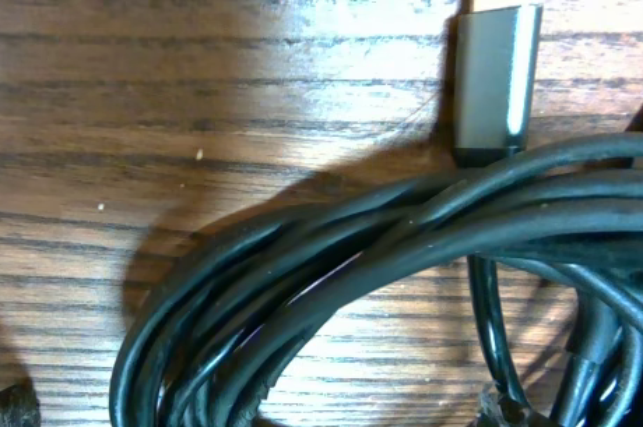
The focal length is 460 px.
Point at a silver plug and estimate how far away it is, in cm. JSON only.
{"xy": [495, 77], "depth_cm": 7.0}
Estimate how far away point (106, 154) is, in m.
0.075
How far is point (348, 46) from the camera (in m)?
0.072
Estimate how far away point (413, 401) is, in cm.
10.9
